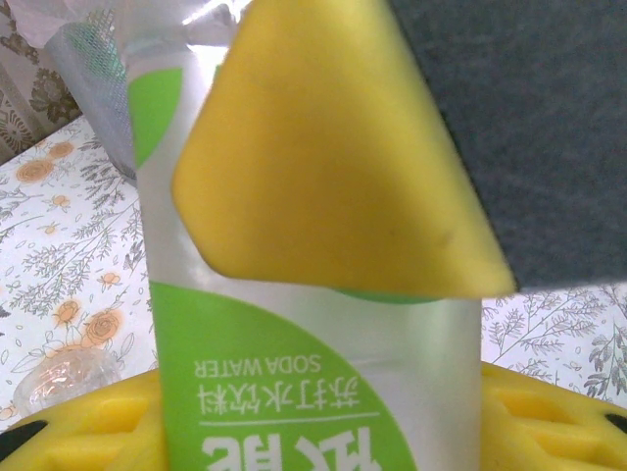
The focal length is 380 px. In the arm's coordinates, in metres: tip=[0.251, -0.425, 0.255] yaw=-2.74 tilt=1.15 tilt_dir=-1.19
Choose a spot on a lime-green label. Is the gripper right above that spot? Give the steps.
Lime-green label: at (260, 397)
Where the gripper would land: (324, 376)
Error right in the image ≈ -0.010 m
Error up in the image ≈ -0.016 m
Image right, in the arm's axes = (cos(yaw), sin(yaw)) = (cos(-2.74), sin(-2.74)) = (-0.920, -0.391)
Image up, in the arm's axes = (-sin(yaw), cos(yaw)) = (0.391, -0.920)
Move = error right × image right + error up × image up = -0.010 × (-0.920, -0.391) + (-0.016) × (0.391, -0.920) = (0.003, 0.019) m
New position = tip + move = (0.251, -0.425) + (0.003, 0.019) = (0.254, -0.406) m
Distance to move = √(0.003² + 0.019²) = 0.019 m
Lined up (within 0.02 m)? 0.019 < 0.02, so yes
